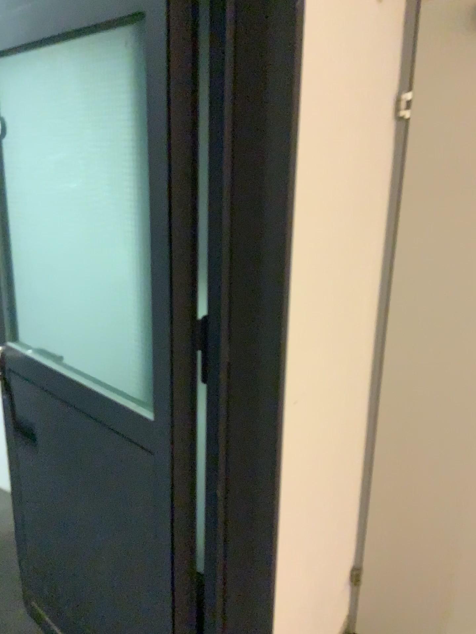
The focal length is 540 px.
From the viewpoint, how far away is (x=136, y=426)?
1.21 metres

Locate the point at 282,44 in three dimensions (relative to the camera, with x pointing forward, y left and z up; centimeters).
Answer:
(85, -7, 42)

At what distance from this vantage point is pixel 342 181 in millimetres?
1206

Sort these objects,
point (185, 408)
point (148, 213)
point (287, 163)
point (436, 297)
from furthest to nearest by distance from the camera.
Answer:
point (436, 297) > point (185, 408) > point (148, 213) > point (287, 163)

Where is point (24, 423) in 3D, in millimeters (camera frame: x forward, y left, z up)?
(1661, 658, -352)

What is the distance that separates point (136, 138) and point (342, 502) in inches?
48.5

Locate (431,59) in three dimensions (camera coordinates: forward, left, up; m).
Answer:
(1.38, -0.50, 0.64)

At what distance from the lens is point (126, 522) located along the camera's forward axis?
1.32m

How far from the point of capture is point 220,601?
120 cm

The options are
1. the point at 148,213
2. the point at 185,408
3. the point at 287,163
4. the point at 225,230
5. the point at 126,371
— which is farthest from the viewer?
the point at 126,371

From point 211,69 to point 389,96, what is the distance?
0.64 meters

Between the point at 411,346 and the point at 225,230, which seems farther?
the point at 411,346

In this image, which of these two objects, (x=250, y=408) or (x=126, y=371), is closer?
(x=250, y=408)

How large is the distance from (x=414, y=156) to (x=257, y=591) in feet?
3.77

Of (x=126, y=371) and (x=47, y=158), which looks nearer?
(x=126, y=371)

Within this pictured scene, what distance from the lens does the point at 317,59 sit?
1.02 m

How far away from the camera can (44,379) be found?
4.87 feet

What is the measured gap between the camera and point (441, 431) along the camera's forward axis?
1575mm

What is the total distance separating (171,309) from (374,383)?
2.74 feet

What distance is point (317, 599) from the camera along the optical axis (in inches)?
63.8

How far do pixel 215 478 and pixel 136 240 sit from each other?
1.71ft

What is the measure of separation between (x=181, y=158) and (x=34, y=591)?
162 centimetres

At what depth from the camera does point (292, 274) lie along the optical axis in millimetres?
975
